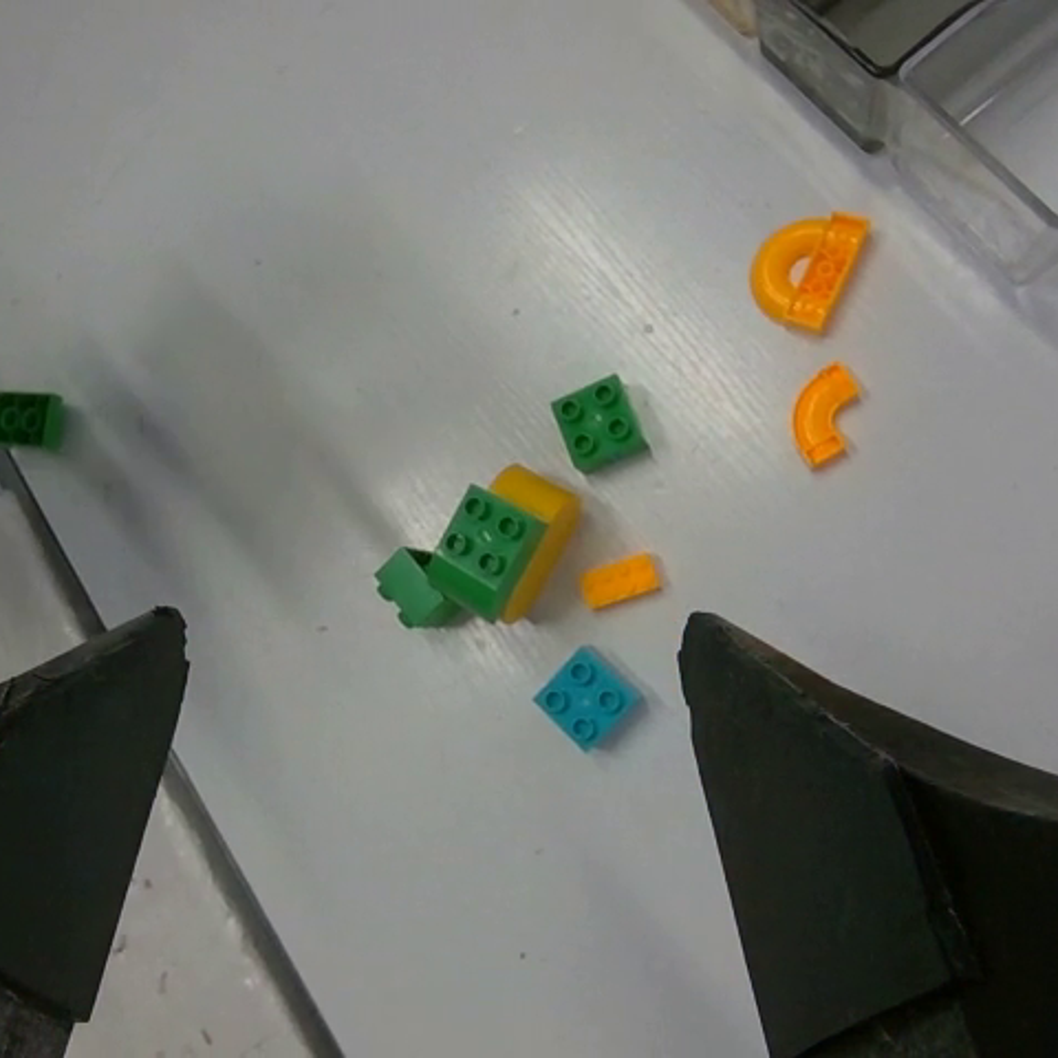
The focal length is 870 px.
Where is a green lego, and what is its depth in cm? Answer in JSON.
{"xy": [602, 430], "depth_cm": 36.8}
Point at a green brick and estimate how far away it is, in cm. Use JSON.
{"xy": [402, 578], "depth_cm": 38.2}
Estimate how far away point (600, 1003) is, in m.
0.361
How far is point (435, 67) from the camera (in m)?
0.440
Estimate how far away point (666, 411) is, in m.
0.378
